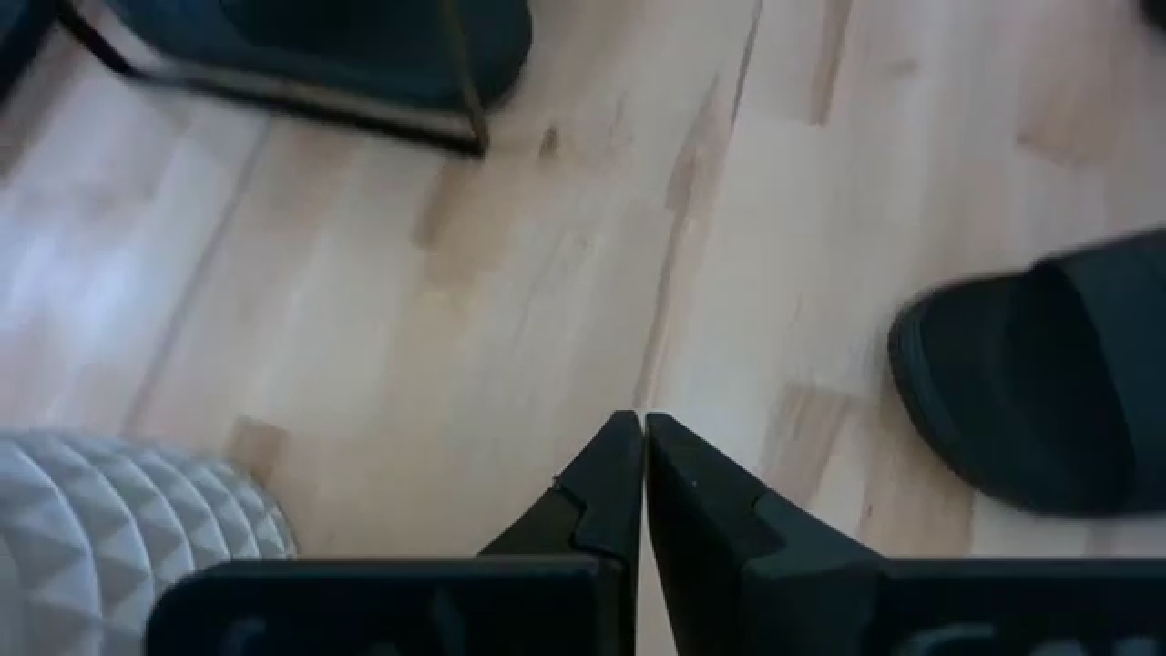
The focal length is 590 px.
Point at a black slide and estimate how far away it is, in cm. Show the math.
Pixel: (1026, 348)
Endpoints: (1027, 270), (1027, 507)
Size in the image = 507 - 270 = 237 px
Physical size ~ 9.3 cm
Depth = focal length * physical size / size in the image = 590 * 9.3 / 237 = 23.2 cm
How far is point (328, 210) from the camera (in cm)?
27.8
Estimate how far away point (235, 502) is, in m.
0.211
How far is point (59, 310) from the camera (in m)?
0.270
